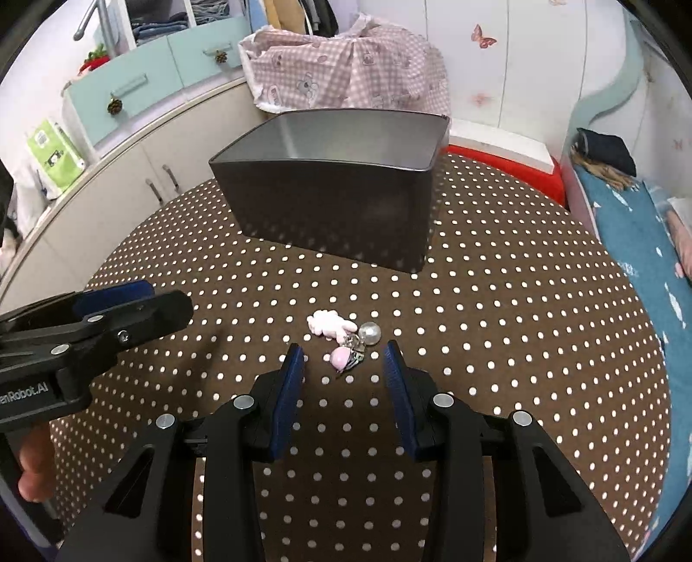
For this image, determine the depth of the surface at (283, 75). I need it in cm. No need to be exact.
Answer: About 66 centimetres.
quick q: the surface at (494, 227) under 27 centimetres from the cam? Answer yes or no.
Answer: Yes.
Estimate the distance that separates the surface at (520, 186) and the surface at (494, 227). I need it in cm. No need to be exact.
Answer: About 8 centimetres.
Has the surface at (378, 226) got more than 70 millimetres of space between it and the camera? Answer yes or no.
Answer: Yes.
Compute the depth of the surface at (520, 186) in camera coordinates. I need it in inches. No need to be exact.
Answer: About 8 inches.
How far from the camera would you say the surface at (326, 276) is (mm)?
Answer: About 164 millimetres.
